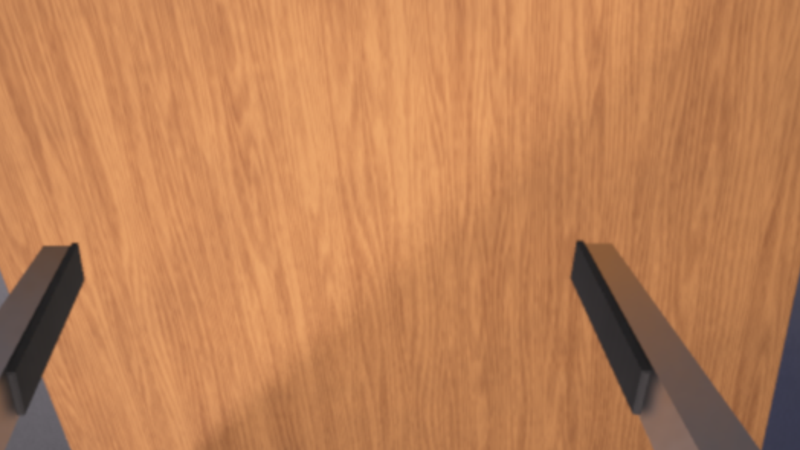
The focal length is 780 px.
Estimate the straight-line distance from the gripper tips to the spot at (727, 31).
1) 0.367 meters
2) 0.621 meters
1)
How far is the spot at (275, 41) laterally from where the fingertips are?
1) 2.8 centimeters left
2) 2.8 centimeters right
1)
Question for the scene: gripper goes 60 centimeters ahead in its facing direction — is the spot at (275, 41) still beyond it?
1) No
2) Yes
1)
